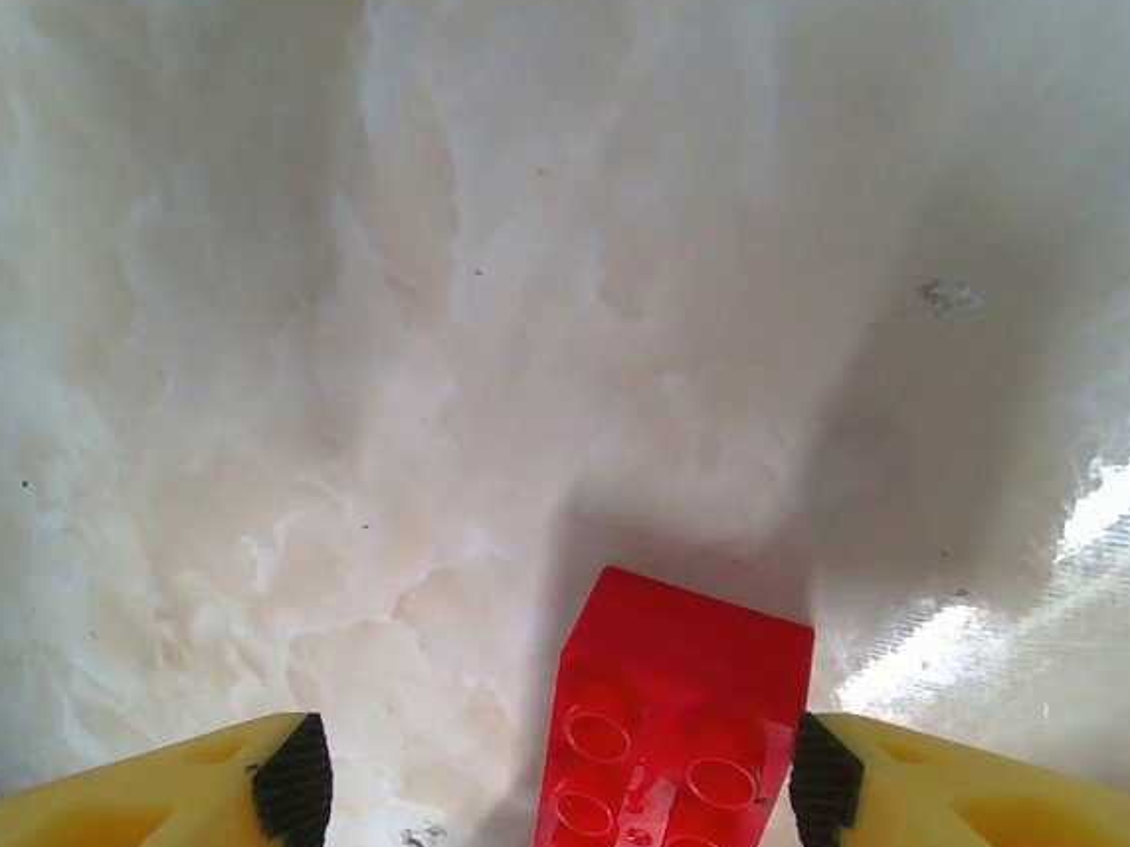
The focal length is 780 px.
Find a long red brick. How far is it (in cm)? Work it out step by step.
Location: (687, 766)
Edge pixels: (549, 744), (775, 804)
Span in the image = √((775 - 549)² + (804 - 744)²) = 234 px
Real span ≈ 3.1 cm
Depth = focal length · real span / span in the image = 780 · 3.1 / 234 = 10.3 cm
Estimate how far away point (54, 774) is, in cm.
22.4
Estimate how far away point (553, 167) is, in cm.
9.1
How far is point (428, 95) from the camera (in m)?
0.092
